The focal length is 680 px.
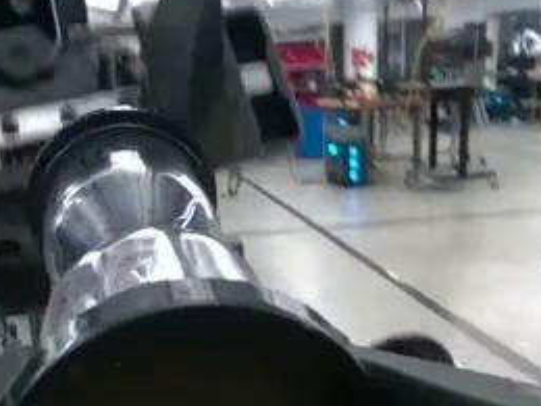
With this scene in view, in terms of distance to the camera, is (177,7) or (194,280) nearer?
(194,280)

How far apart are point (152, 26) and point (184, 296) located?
0.483 feet

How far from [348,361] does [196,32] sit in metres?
0.109

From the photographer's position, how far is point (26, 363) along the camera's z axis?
0.291 feet

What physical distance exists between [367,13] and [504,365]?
11.626ft

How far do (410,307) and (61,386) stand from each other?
11.880ft

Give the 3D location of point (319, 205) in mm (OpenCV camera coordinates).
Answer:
(346, 24, 5480)

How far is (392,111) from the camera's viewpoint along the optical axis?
601.8 cm

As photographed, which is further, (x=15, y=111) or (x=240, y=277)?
(x=15, y=111)

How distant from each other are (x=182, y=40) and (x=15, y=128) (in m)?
0.068

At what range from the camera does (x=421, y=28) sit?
5922 millimetres

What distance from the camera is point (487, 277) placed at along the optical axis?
13.087 feet

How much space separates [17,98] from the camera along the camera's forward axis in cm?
22.6

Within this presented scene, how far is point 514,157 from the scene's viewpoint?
6.248m

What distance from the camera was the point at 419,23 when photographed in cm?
591.2

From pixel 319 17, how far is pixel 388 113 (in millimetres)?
978

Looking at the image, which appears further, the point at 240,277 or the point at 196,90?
the point at 196,90

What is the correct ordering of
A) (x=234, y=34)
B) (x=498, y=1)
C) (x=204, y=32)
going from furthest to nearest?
(x=498, y=1) > (x=234, y=34) > (x=204, y=32)

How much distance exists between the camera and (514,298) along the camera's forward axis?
372.0 centimetres

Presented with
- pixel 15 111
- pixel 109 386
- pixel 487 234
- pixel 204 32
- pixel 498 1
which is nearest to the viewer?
pixel 109 386

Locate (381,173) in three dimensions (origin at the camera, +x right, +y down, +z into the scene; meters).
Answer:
(0.885, -0.231, 6.069)

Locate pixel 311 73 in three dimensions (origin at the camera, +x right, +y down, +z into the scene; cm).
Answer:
(28.4, -102.0, 573.1)

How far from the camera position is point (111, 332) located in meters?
0.075
